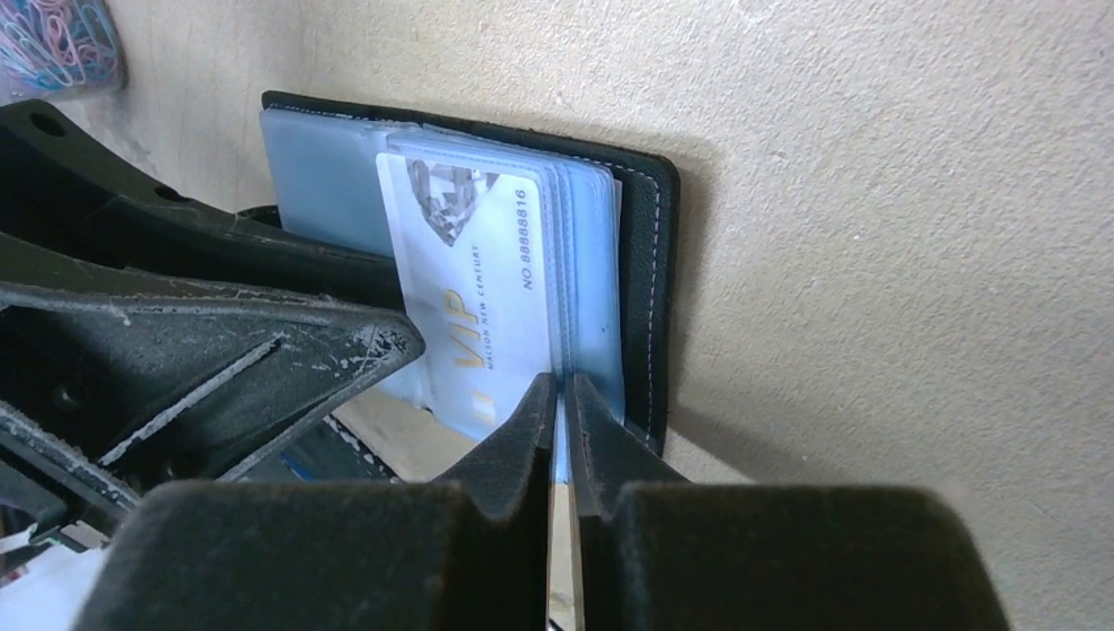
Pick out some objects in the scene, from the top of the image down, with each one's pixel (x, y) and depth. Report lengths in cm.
1. black leather card holder: [650, 184]; 11.7 cm
2. white VIP card: [467, 241]; 14.2 cm

